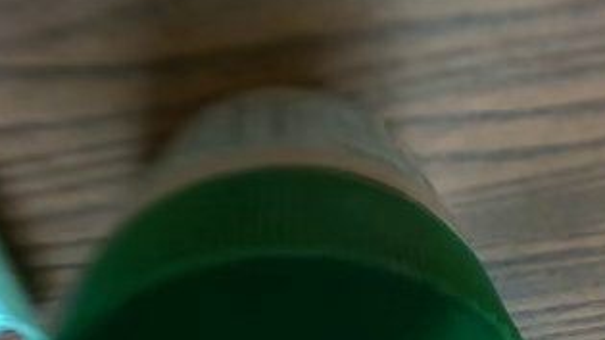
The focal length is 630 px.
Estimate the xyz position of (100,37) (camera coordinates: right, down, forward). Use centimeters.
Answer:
(-4.3, -2.8, 13.7)

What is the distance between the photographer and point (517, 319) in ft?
0.531

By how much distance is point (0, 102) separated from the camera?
0.460 feet

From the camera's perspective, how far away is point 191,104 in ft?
0.465

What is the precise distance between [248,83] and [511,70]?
0.060m

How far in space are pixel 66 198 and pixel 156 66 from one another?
0.127 ft

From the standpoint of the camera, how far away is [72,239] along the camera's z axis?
0.494 feet

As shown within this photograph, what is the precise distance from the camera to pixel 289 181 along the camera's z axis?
7.5cm

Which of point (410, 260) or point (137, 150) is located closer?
point (410, 260)

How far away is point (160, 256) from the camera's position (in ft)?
0.214

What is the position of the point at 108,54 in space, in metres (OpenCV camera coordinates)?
(-0.042, -0.025, 0.138)

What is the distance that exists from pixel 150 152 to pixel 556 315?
0.112 metres

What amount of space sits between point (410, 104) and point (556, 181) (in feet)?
0.137

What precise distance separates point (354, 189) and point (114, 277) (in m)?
0.030

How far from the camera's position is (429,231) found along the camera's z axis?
0.075m

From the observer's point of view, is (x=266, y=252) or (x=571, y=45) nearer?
(x=266, y=252)

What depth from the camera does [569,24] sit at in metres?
0.139

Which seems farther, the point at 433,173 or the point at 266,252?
the point at 433,173

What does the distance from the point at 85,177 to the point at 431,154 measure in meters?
0.081

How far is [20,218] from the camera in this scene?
14.9cm

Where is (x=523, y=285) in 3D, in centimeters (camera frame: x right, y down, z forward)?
(5.8, 3.0, 15.9)
